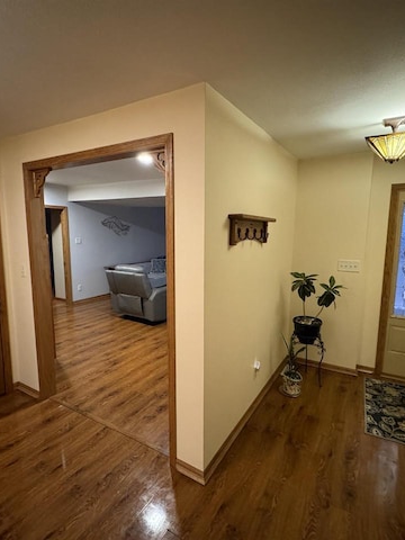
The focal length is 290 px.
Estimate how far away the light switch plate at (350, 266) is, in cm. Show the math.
Endpoints: (337, 265), (360, 266)
Actual size: about 24.0 cm
Size in the image = sqrt((360 - 337)^2 + (266 - 265)^2) = 23 px
Distance = focal length * actual size / size in the image = 290 * 24.0 / 23 = 302.6 cm
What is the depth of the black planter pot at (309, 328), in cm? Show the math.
Endpoints: (292, 322), (322, 322)
Actual size: about 29.3 cm
Size in the image = 322 - 292 = 30 px
Distance = focal length * actual size / size in the image = 290 * 29.3 / 30 = 283.2 cm
